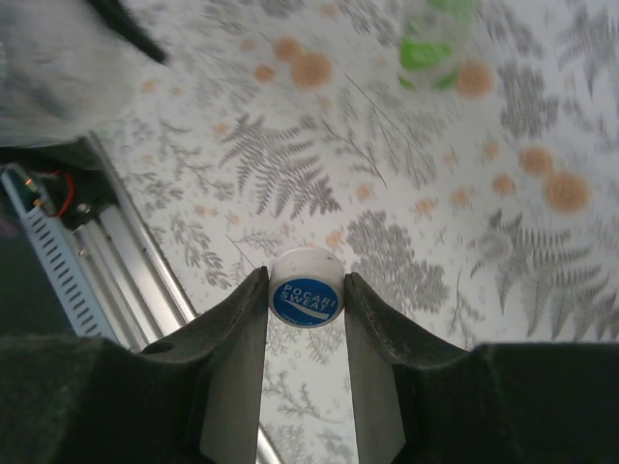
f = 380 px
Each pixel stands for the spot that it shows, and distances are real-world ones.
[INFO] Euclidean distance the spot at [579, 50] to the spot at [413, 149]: 7.6 inches
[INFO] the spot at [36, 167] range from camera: 16.9 inches
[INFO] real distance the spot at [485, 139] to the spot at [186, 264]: 13.4 inches
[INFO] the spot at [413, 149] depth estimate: 15.5 inches
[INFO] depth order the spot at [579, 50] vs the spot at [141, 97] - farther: the spot at [141, 97]
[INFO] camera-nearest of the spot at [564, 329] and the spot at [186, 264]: the spot at [564, 329]
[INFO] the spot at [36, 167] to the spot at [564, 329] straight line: 22.6 inches
